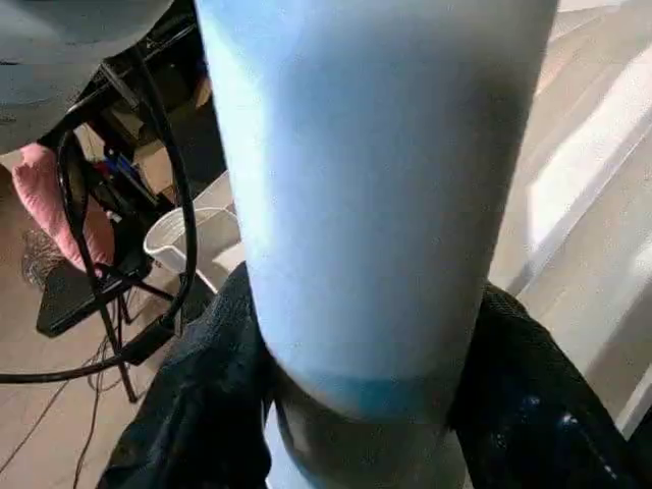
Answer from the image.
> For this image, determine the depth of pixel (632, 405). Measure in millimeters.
158 millimeters
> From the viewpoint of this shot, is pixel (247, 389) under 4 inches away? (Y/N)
Y
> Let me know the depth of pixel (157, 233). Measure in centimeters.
38.7 centimeters
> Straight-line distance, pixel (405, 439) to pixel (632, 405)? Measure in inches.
5.3 inches
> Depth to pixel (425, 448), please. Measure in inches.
3.3 inches
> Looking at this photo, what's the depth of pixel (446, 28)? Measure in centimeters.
4.3 centimeters
